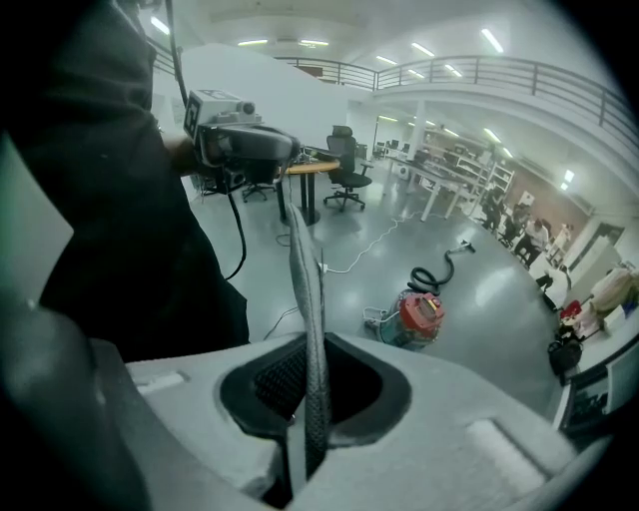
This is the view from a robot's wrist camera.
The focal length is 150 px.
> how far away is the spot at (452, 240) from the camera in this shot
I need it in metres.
Approximately 1.799 m
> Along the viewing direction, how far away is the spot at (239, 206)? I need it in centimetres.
Approximately 228.3 cm
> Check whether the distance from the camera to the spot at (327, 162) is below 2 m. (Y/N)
Y
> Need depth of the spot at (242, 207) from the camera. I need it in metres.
Approximately 2.257 m
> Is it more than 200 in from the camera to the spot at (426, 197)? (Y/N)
N
